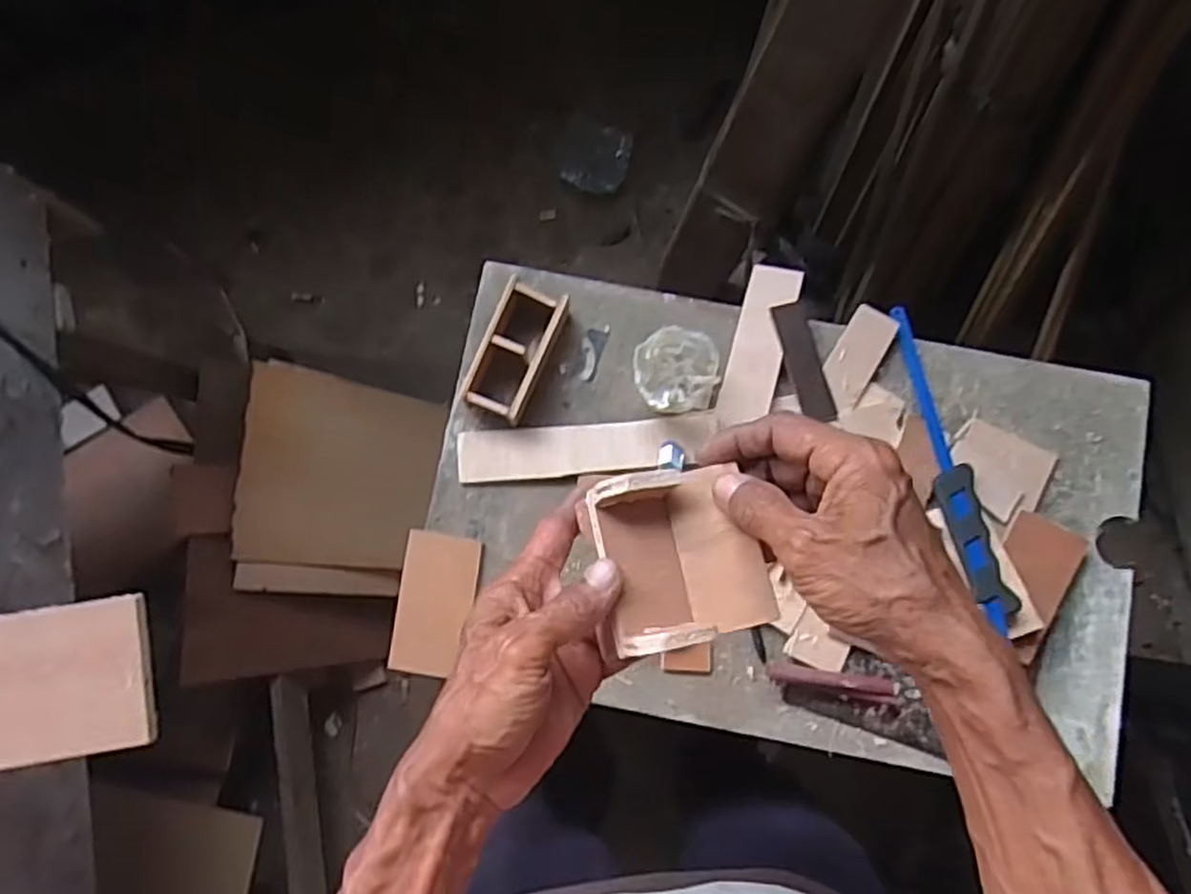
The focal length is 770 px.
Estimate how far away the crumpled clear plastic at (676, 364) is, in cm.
62.4
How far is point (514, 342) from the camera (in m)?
0.616
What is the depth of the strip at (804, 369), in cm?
63.8
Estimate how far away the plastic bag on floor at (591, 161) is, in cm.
126.9
